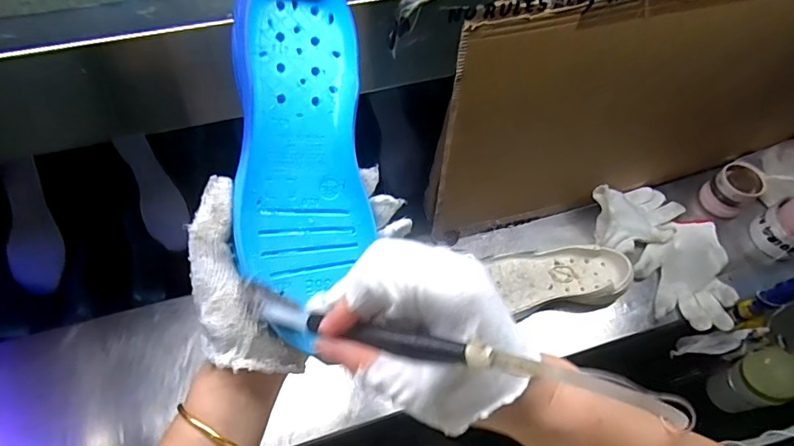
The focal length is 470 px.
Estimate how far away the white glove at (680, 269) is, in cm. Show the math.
Opposite edges: (698, 222), (699, 331)
True span ≈ 16.1 cm
Span in pixels = √((699 - 698)² + (331 - 222)²) = 109 px
Distance from the camera = focal length · true span / span in pixels = 470 · 16.1 / 109 = 69.4 cm
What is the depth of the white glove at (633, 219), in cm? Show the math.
Opposite edges: (600, 211), (685, 211)
True span ≈ 13.1 cm
Span in pixels = 685 - 600 = 85 px
Distance from the camera = focal length · true span / span in pixels = 470 · 13.1 / 85 = 72.4 cm
